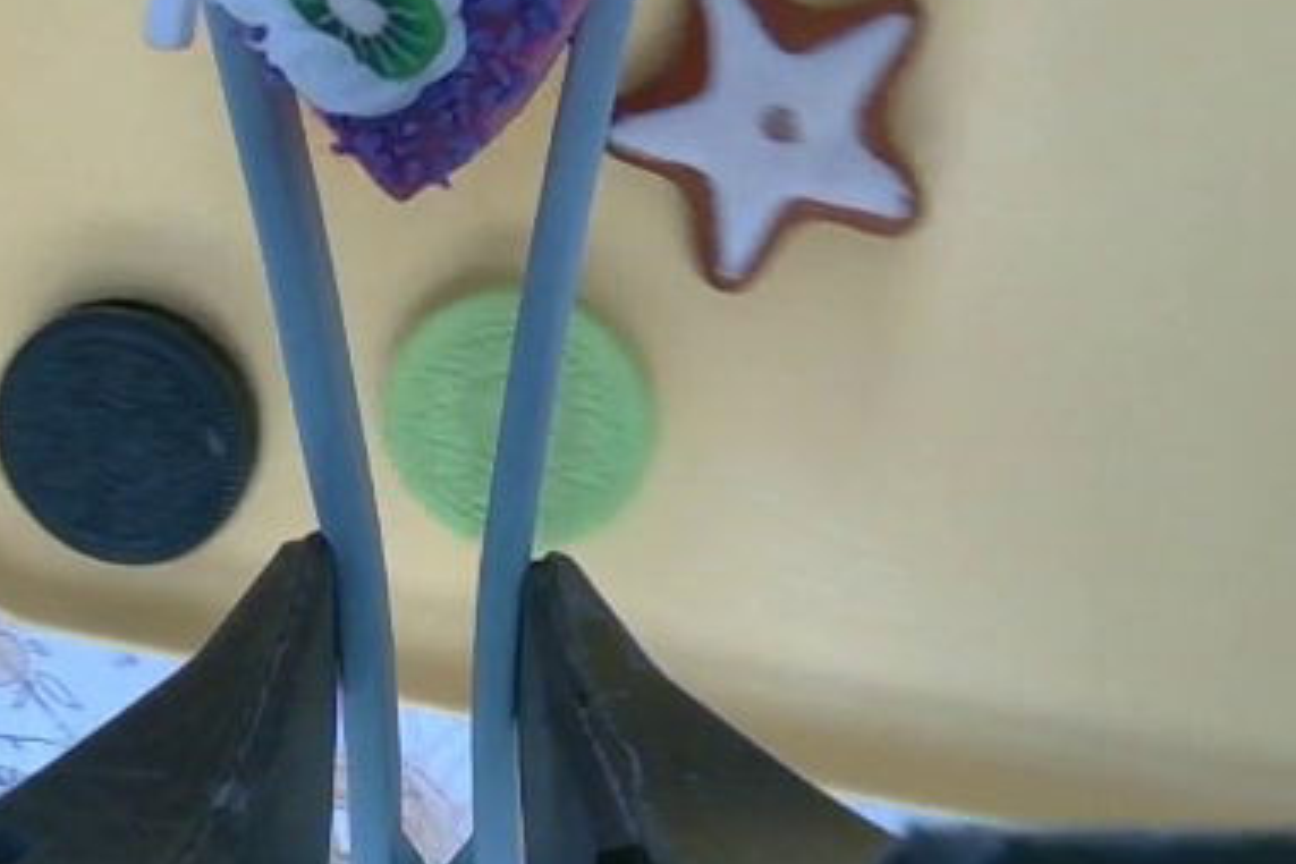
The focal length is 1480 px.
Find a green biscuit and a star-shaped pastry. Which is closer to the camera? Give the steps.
Green biscuit: pixel (450, 362), depth: about 23.8 cm
Star-shaped pastry: pixel (750, 124), depth: about 21.4 cm
Comparison: 21.4 < 23.8
Answer: star-shaped pastry
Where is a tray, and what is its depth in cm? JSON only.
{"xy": [1270, 484], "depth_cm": 22.1}
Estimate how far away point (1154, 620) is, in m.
0.232
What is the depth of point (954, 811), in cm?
24.3
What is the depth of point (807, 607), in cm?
24.4
